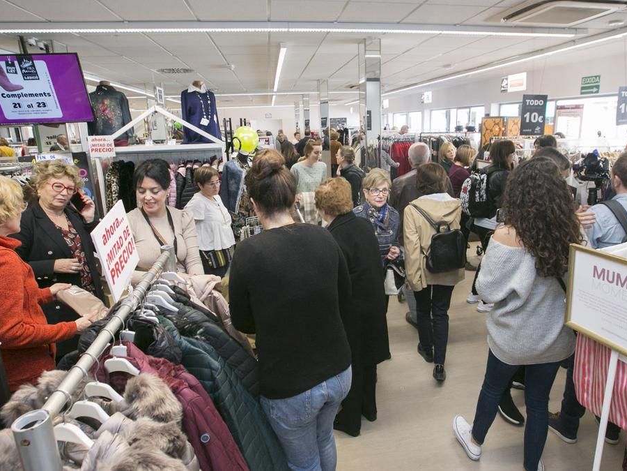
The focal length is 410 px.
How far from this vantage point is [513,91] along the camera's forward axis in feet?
40.8

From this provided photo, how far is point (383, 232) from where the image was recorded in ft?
9.96

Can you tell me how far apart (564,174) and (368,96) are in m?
3.44

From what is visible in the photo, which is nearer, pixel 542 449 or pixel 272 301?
pixel 272 301

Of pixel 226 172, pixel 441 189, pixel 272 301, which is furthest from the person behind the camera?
pixel 226 172

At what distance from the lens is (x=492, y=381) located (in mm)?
2137

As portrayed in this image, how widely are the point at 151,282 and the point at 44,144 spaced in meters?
6.83

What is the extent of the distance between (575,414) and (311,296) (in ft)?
6.75

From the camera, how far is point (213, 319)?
1663 millimetres

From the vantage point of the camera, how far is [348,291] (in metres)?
1.78

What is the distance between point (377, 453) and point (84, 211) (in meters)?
2.53

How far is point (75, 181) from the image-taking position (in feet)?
8.41

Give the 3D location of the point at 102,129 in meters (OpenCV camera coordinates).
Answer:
(-2.47, -1.24, 4.95)

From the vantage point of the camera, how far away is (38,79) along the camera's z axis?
3712 millimetres

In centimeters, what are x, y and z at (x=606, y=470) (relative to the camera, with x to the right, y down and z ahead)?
(164, 131, 226)

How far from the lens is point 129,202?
13.9 feet

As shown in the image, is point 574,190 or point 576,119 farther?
point 576,119

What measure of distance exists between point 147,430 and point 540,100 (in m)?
8.36

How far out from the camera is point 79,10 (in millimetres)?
4893

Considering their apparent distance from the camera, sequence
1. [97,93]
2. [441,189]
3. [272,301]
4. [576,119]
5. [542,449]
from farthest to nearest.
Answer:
[576,119], [97,93], [441,189], [542,449], [272,301]

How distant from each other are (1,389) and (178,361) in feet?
1.51

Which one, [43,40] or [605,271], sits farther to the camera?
[43,40]

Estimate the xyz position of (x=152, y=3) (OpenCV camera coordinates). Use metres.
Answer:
(-1.79, -2.59, 4.70)
